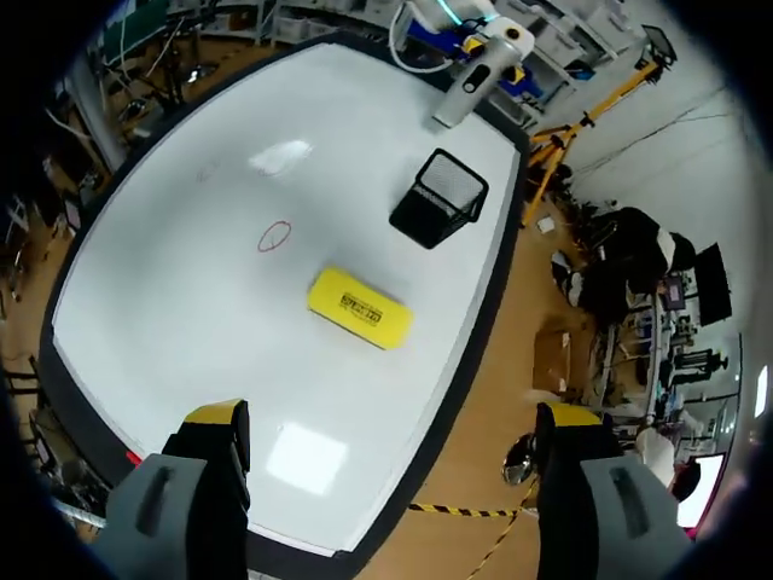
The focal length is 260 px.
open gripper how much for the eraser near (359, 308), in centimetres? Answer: About 5.1 cm
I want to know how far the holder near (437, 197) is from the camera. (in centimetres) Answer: About 24.0 cm
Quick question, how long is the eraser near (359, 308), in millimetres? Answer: About 115 mm
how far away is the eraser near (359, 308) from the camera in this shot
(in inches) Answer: About 10.4 in
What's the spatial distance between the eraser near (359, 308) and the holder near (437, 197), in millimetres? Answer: About 139 mm
